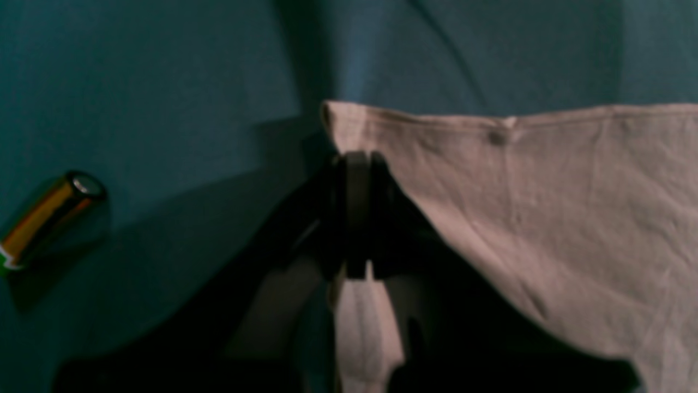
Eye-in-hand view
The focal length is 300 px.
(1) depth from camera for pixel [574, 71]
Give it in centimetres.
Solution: roughly 10.9 cm
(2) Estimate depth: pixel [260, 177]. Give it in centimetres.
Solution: roughly 10.7 cm
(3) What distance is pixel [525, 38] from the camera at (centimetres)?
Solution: roughly 10.7 cm
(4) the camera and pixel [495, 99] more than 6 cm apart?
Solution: yes
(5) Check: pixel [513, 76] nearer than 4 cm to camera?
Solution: no
